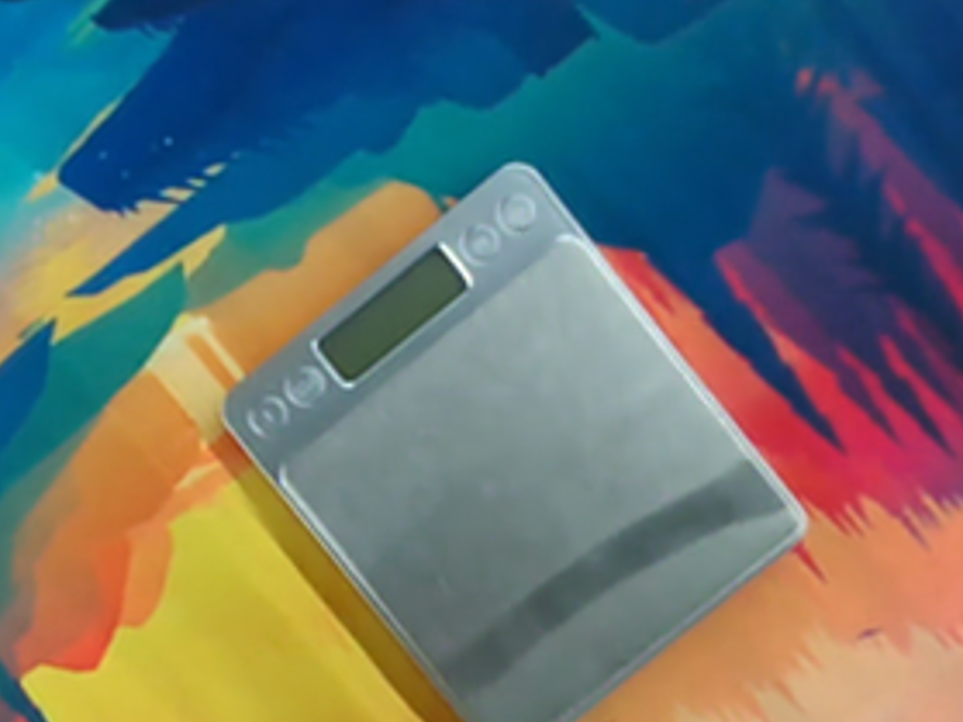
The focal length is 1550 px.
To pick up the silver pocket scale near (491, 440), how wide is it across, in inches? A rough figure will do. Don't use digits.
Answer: Four inches
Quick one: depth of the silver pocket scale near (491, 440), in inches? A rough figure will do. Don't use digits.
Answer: Seventeen inches
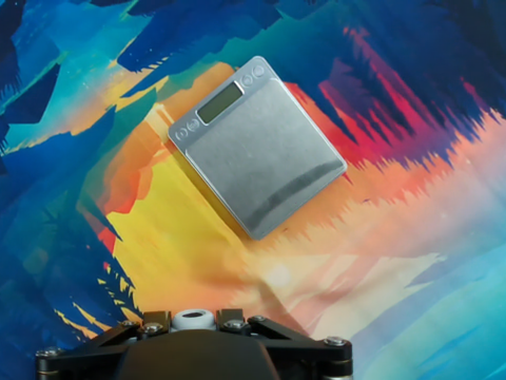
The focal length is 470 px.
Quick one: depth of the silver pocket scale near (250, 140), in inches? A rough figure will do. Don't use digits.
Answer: Sixteen inches
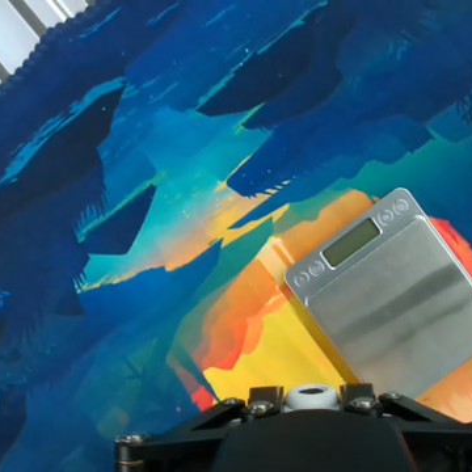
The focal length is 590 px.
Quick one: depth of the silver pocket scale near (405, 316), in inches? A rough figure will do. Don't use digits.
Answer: Seventeen inches
